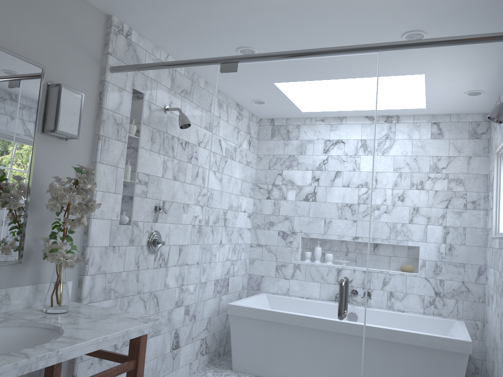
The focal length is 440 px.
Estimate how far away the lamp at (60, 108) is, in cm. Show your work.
Endpoints: (65, 85), (59, 138)
Physical size ≈ 27.6 cm
Apparent size = √((65 - 59)² + (138 - 85)²) = 53 px
Depth = focal length × physical size / apparent size = 440 × 27.6 / 53 = 229.1 cm
